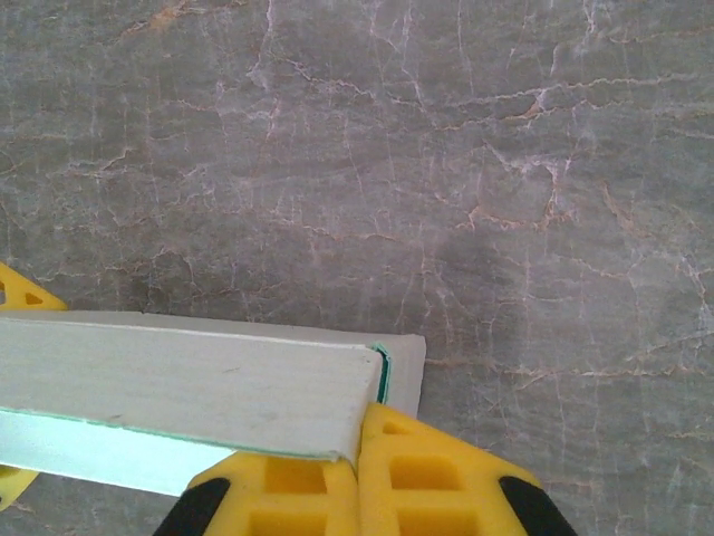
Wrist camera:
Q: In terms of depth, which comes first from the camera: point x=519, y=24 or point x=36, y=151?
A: Point x=519, y=24
